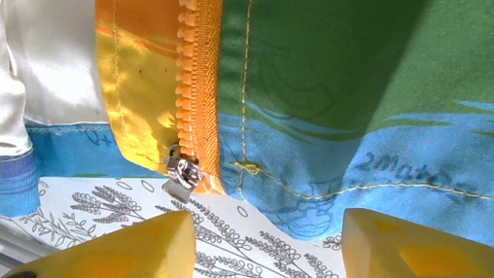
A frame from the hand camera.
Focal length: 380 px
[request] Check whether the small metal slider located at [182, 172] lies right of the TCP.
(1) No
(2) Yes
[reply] (1) No
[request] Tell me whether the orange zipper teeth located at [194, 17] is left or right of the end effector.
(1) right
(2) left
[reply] (2) left
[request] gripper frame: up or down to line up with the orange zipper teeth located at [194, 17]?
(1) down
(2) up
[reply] (2) up
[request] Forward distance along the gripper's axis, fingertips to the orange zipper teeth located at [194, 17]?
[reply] 0.5 in
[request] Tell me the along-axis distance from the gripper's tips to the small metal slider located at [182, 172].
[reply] 0.5 in
